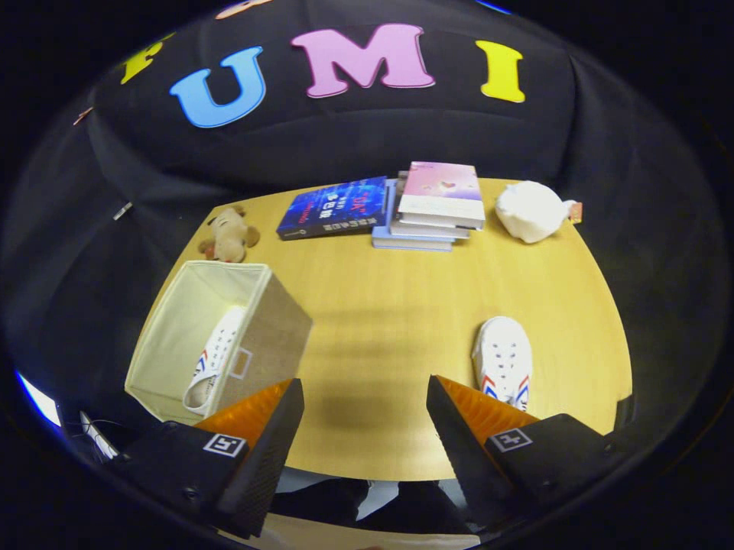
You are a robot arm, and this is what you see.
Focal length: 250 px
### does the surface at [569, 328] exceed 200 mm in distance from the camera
Yep.

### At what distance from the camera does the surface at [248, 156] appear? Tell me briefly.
Looks like 708 mm.

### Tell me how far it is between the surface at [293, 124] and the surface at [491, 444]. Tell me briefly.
Just about 867 mm.

